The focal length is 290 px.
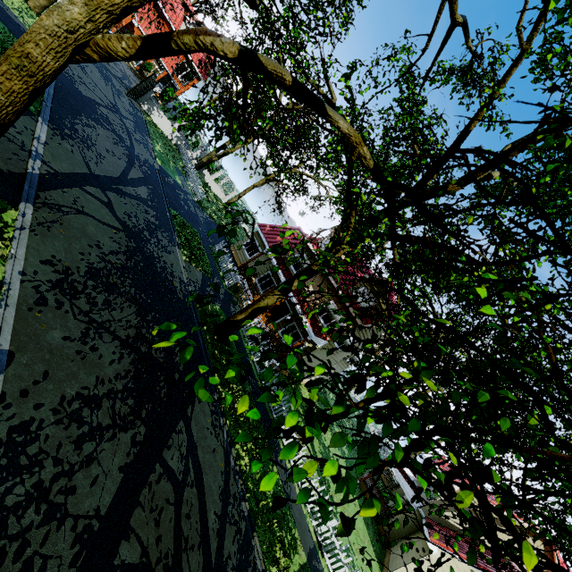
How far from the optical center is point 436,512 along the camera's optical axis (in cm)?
588

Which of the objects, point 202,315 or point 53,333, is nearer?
point 53,333

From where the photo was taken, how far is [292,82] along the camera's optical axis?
487 centimetres

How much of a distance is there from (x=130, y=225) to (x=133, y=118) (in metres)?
14.5

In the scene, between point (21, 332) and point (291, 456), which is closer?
point (291, 456)

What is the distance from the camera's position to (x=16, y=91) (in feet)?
14.5

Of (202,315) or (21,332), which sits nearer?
(21,332)

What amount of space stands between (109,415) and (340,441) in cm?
614

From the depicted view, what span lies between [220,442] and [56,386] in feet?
17.8

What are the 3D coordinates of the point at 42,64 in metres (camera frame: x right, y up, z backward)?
(-3.66, 3.32, -4.29)

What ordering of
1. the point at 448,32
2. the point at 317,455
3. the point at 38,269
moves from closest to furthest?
the point at 38,269
the point at 448,32
the point at 317,455

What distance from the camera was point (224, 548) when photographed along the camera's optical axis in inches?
279

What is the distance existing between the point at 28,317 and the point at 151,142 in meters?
20.6

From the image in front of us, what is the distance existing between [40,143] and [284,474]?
14950 millimetres

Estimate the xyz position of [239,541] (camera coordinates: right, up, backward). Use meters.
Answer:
(-1.26, -6.83, -7.65)

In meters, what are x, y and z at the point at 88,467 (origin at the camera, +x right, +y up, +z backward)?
(-3.59, -3.32, -5.21)

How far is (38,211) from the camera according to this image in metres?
7.54

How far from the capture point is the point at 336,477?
83.6 inches

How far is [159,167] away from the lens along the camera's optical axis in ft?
66.6

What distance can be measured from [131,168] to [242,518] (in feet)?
53.6

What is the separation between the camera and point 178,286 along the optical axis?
1268cm

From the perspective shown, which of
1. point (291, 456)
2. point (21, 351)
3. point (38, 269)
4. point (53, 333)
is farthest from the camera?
point (38, 269)

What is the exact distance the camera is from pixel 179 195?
2072 cm
